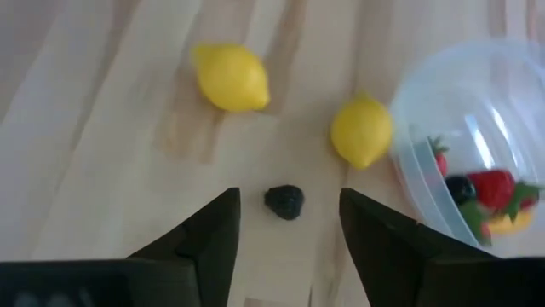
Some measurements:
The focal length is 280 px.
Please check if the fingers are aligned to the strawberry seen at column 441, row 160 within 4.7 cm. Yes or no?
no

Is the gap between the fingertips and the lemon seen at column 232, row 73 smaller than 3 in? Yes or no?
no

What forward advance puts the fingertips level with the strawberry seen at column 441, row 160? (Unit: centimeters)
9.1 cm

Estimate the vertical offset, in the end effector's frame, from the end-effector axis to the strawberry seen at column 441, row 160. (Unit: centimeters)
down: 2.1 cm

